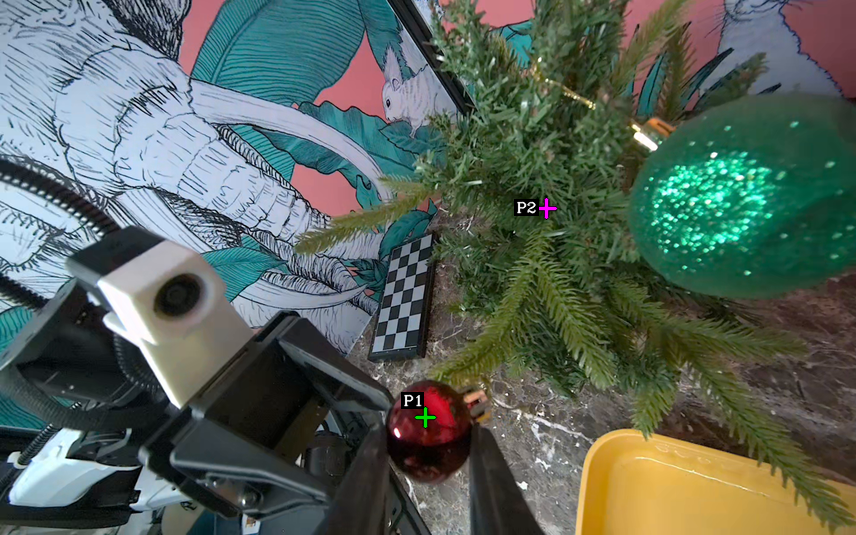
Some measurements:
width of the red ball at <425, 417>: 2.5cm
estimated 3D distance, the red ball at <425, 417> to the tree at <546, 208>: 17.2cm
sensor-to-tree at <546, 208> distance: 21.2cm
